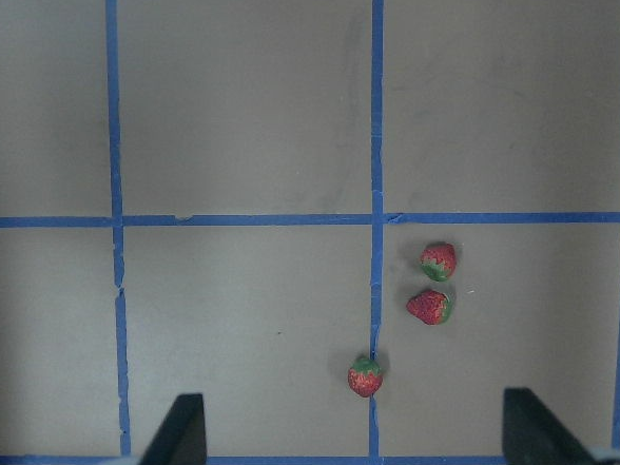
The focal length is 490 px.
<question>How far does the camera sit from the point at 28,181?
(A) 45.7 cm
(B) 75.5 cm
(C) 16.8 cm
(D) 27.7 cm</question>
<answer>A</answer>
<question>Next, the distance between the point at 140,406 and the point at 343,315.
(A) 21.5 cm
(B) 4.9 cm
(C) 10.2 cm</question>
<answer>A</answer>
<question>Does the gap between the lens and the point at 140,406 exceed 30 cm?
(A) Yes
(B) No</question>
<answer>A</answer>
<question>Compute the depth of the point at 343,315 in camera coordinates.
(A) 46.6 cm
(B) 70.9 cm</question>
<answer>A</answer>
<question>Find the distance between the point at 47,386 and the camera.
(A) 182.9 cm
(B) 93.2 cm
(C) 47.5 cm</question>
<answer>C</answer>
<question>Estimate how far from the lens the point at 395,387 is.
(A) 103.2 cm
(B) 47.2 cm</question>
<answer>B</answer>
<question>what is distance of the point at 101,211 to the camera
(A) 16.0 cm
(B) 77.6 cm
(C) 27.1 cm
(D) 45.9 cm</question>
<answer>D</answer>
